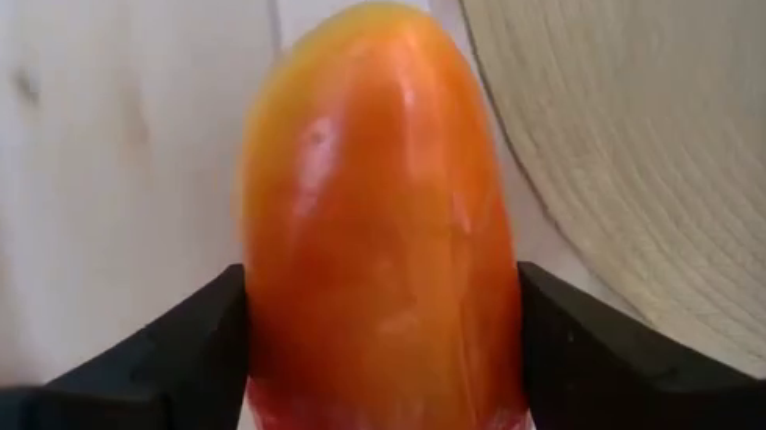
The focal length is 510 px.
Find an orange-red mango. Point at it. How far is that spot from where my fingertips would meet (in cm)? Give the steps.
Where the fingertips would meet: pixel (368, 287), depth ~ 10.9 cm
Orange-red mango: pixel (380, 230), depth ~ 8.2 cm
Forward = object depth - fingertip depth = 8.2 - 10.9 = -2.7 cm
Right of the fingertips ~ -0.1 cm
Down from the fingertips ~ -1.4 cm
Total distance = sqrt(forward**2 + right**2 + down**2) = sqrt((-2.7)**2 + (-0.1)**2 + (-1.4)**2) = 3.0 cm
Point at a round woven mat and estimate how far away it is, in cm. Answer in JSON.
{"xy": [662, 121], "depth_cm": 14.3}
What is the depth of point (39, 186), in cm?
14.8
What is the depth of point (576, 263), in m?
0.151
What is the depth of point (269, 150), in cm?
8.8
